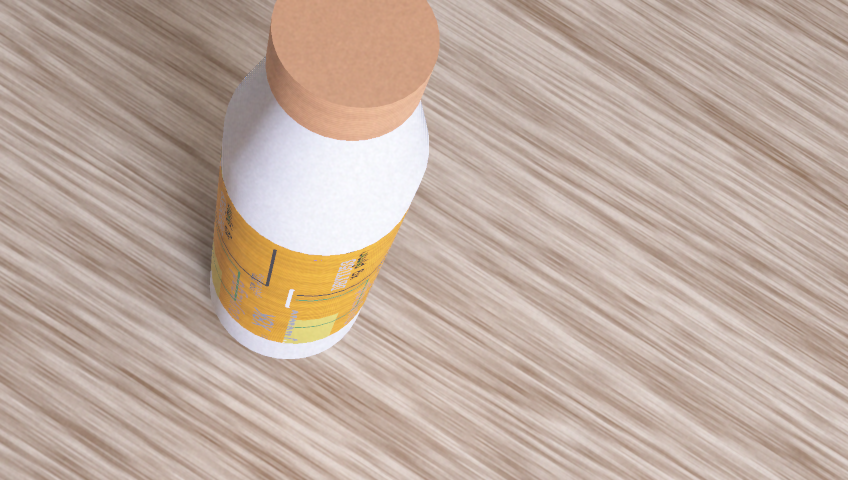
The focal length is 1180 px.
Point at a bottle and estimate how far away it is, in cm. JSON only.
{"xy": [319, 169], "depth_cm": 22.4}
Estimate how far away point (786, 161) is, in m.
0.38
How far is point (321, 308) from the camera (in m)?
0.28
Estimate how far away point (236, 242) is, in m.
0.26
